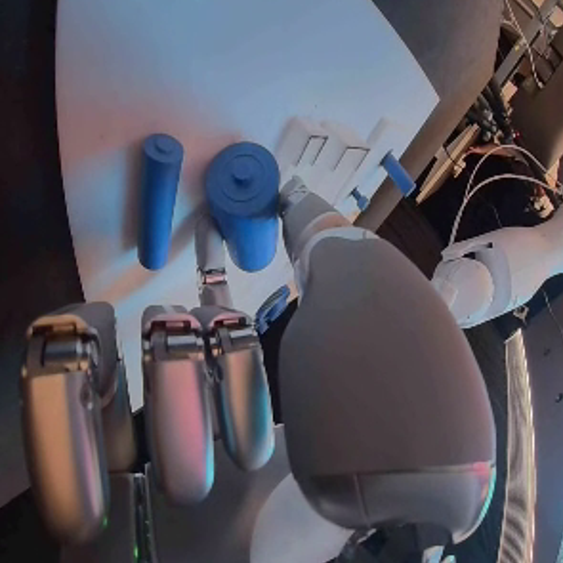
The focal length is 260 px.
The slimmer blue rod, length end to end? roughly 49 millimeters
Of the short blue cylinder and the board, which one is farther from the camera? the short blue cylinder
what is distance between the slimmer blue rod and the short blue cylinder roughly 42 millimeters
Find the distance between the slimmer blue rod and the camera. roughly 83 millimeters
